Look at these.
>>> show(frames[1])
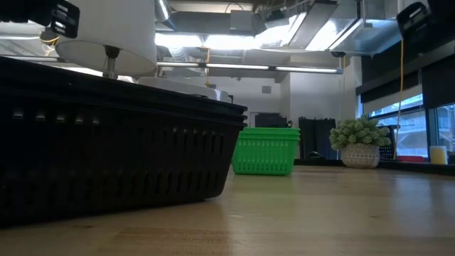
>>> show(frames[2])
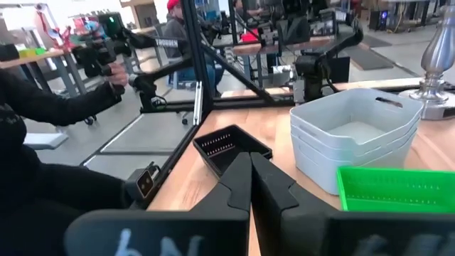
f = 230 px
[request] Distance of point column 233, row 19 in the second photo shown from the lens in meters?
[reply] The camera sees point column 233, row 19 in the second photo shown at a depth of 2.30 metres.
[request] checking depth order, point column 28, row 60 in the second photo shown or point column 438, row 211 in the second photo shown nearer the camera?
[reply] For point column 28, row 60 in the second photo shown versus point column 438, row 211 in the second photo shown, closer to the camera is point column 438, row 211 in the second photo shown.
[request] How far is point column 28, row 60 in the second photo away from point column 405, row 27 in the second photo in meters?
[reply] The direct distance between point column 28, row 60 in the second photo and point column 405, row 27 in the second photo works out to 6.68 metres.
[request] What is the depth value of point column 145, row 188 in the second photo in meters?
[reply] From the look of it, point column 145, row 188 in the second photo is 0.45 metres from the camera.
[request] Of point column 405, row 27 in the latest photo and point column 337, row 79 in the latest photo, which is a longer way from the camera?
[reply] Measured from the camera, the farther of point column 405, row 27 in the latest photo and point column 337, row 79 in the latest photo is point column 405, row 27 in the latest photo.
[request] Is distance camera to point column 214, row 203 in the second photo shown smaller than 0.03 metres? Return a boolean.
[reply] false
